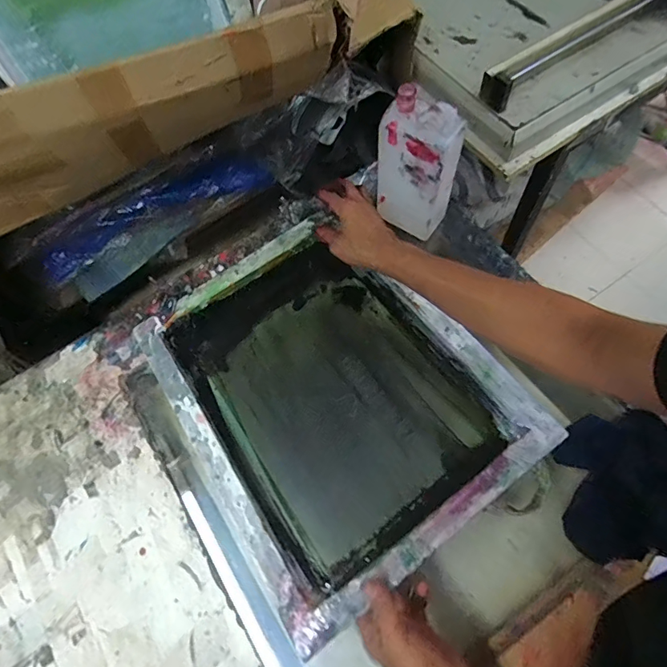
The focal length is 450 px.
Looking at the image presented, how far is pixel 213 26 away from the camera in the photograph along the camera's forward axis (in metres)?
0.65

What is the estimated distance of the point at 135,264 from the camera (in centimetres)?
91.8

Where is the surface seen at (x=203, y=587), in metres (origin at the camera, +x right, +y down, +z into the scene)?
(-0.154, 0.300, 0.549)

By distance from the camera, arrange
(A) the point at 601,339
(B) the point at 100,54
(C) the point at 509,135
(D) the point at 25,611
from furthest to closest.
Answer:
(C) the point at 509,135 > (B) the point at 100,54 > (D) the point at 25,611 > (A) the point at 601,339

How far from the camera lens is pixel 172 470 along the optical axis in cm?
59.9

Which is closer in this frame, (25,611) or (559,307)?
(559,307)

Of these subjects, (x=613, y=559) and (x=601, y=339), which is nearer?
(x=601, y=339)

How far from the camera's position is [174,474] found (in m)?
0.60

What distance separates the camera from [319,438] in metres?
0.57

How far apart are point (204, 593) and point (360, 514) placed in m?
0.21

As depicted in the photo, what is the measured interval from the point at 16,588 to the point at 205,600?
233mm

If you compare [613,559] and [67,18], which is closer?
[613,559]

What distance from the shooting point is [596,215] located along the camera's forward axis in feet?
4.96

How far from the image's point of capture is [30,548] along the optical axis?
1.891 ft

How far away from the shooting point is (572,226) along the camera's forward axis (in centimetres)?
147.5

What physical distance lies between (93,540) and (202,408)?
0.21 metres

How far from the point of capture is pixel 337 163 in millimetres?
929

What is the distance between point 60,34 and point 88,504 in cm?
60.6

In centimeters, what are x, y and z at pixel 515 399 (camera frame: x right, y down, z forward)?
(20.9, 7.6, 52.1)

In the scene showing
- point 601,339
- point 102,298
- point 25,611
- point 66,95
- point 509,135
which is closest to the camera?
point 601,339

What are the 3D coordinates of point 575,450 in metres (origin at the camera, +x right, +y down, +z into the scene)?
(0.294, 0.141, 0.551)

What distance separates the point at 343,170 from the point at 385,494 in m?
0.66

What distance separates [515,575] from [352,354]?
0.33 meters
